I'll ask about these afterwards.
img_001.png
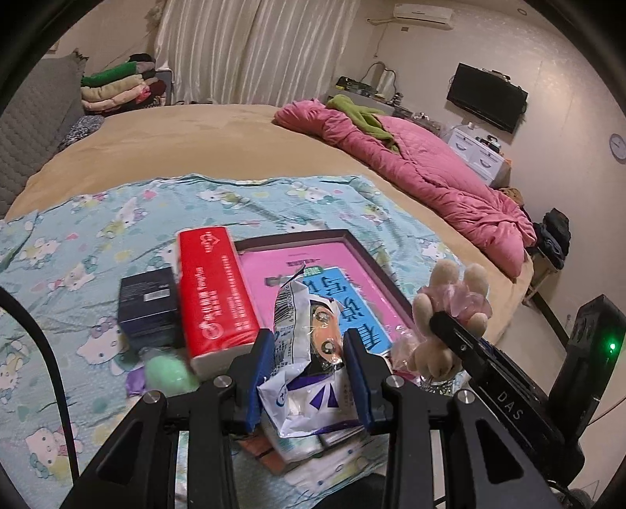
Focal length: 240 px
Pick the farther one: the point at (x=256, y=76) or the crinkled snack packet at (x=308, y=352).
The point at (x=256, y=76)
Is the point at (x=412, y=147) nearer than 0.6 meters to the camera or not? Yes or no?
No
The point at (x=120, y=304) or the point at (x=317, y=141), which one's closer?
The point at (x=120, y=304)
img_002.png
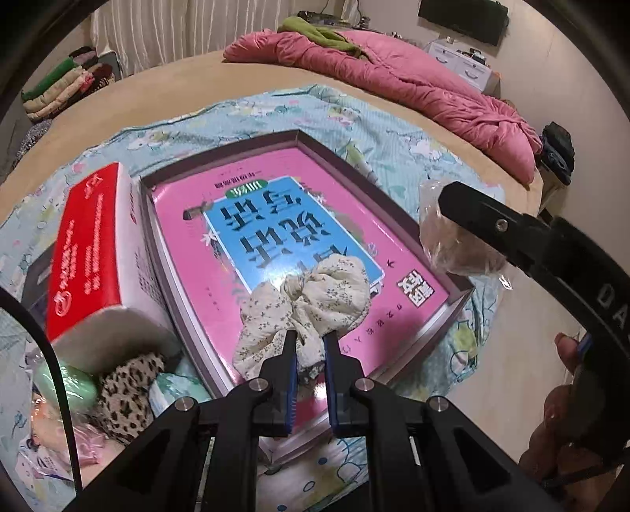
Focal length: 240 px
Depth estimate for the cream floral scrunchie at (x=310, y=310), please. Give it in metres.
0.120 meters
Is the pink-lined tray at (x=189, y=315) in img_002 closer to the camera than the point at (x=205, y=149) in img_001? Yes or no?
Yes
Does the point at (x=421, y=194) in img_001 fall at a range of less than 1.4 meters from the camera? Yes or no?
Yes
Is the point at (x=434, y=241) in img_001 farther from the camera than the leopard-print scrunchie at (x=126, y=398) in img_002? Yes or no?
Yes
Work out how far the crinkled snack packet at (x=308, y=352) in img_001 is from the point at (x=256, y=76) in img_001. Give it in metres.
3.029 meters
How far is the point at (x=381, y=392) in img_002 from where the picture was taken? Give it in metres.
0.072 meters
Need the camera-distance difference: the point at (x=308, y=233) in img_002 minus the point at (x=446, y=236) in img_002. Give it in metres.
0.129 meters
